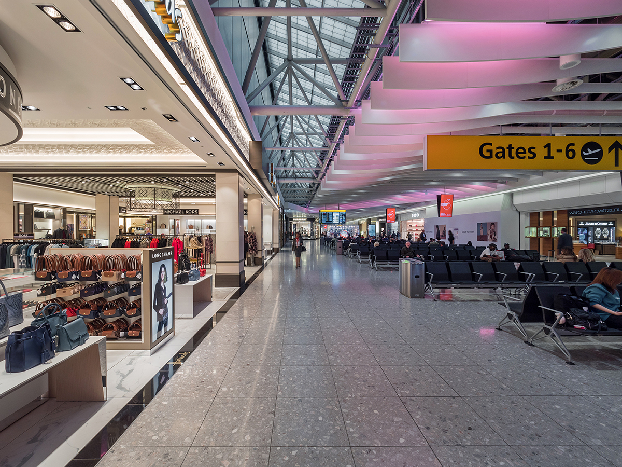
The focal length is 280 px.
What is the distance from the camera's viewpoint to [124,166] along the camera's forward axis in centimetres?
909

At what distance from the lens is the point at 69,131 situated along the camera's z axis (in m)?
7.13

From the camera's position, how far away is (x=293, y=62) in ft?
30.2

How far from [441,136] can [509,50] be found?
1836 mm

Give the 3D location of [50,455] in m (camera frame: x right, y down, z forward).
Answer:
(-2.02, 1.72, 2.17)

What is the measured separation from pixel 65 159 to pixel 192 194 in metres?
7.53

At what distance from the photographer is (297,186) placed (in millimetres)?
37719

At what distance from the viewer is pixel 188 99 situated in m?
4.05

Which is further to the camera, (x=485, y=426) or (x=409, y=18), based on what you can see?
(x=409, y=18)

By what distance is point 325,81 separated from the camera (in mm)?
13781

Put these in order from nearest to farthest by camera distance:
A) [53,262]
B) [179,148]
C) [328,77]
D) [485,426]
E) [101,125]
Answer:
[485,426]
[53,262]
[101,125]
[179,148]
[328,77]

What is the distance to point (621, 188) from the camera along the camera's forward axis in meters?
11.3

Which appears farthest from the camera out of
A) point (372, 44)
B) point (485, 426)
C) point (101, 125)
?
point (101, 125)

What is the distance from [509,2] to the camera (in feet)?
11.9

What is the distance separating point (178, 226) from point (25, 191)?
8316 millimetres

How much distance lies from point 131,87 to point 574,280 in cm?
1054

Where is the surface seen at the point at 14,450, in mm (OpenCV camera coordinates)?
(-2366, 1726, 2240)

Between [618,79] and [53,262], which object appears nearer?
[53,262]

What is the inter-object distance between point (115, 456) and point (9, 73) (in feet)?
12.3

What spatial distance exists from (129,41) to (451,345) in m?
5.53

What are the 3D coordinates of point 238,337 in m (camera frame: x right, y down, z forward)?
(-1.21, 1.73, 4.67)

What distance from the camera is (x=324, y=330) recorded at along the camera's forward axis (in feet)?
16.3

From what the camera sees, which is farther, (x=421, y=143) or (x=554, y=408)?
(x=421, y=143)
